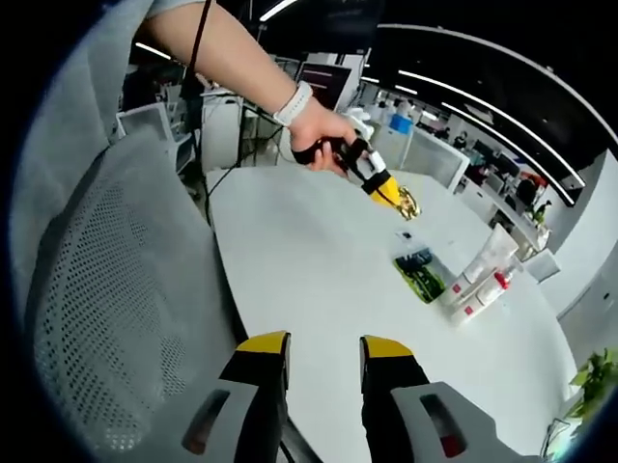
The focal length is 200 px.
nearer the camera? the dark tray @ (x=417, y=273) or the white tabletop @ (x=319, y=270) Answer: The white tabletop.
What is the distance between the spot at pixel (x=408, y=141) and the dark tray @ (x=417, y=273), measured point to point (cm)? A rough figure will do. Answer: 110 cm.
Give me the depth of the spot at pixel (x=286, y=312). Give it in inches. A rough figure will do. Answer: 10 in.
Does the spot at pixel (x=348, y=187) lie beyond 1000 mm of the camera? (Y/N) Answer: N.
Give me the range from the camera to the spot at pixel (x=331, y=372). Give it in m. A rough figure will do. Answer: 0.21 m.
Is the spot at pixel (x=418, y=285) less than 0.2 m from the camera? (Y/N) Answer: N.
